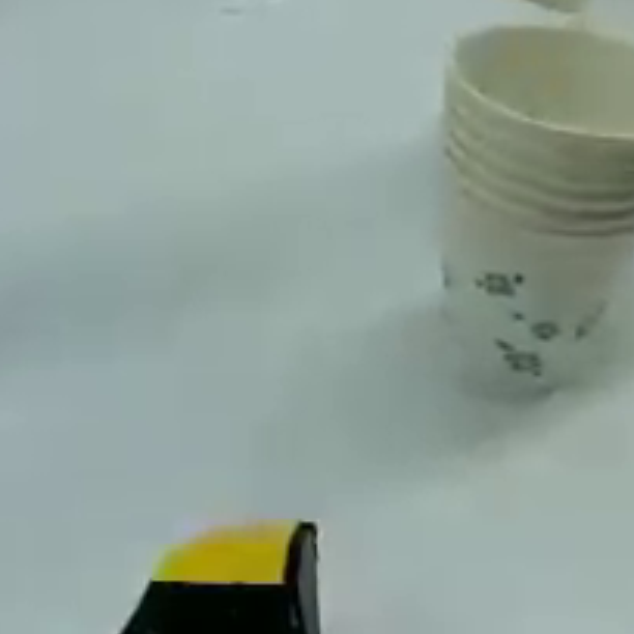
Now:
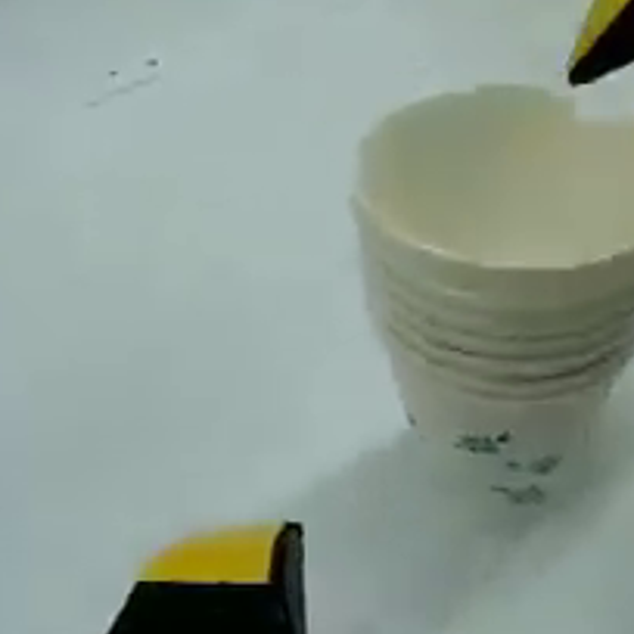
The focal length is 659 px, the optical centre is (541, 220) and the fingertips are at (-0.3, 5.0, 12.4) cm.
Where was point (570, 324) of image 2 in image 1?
[590, 174]
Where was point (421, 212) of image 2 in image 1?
[496, 75]
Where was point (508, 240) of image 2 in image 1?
[555, 113]
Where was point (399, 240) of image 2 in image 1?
[475, 87]
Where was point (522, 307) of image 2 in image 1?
[558, 156]
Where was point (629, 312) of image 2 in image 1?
out of view
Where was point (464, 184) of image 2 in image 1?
[535, 67]
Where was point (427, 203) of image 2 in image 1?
[503, 72]
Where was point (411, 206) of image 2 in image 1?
[490, 71]
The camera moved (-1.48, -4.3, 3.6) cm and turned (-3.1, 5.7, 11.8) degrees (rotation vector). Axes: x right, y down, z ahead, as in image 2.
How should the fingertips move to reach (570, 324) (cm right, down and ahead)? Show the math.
Same point in image 1: (590, 174)
Lens distortion: small
Without the rotation = (590, 174) rotated by (3.1, -5.7, -11.8) degrees = (511, 136)
Parallax in y = 136 - 324 = -188 px
Pixels from centre = 136 - 220 = -84 px
Depth = (focal length * move down - pixels from centre * move ahead) / parallax = (659 * (-4.3) - (-84) * 3.6) / (-188) = (-2833.7 - (-302.4)) / (-188) = -2531.3 / (-188) = 13.5 cm
Right of the camera = (x - centre x) * depth / focal length = (570 - 541) * 13.5 / 659 = 0.6 cm
Down from the camera = (y - centre y) * depth / focal length = (324 - 220) * 13.5 / 659 = 2.1 cm
Offset = (right, down, depth) - fingertips = (0.6, 2.1, 13.5) - (-0.3, 5.0, 12.4) = (0.9, -2.9, 1.1) cm
If I closed now, would that point be between the fingertips? no
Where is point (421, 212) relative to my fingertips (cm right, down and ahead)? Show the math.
Same point in image 1: (496, 75)
Lens distortion: small
Without the rotation = (496, 75) rotated by (3.1, -5.7, -11.8) degrees = (395, 55)
Parallax in y = 55 - 212 = -157 px
Pixels from centre = 55 - 220 = -165 px
Depth = (focal length * move down - pixels from centre * move ahead) / parallax = (659 * (-4.3) - (-165) * 3.6) / (-157) = (-2833.7 - (-594)) / (-157) = -2239.7 / (-157) = 14.3 cm
Right of the camera = (x - centre x) * depth / focal length = (421 - 541) * 14.3 / 659 = -2.6 cm
Down from the camera = (y - centre y) * depth / focal length = (212 - 220) * 14.3 / 659 = -0.2 cm
Offset = (right, down, depth) - fingertips = (-2.6, -0.2, 14.3) - (-0.3, 5.0, 12.4) = (-2.3, -5.2, 1.9) cm
If I closed now, would that point be between the fingertips? no
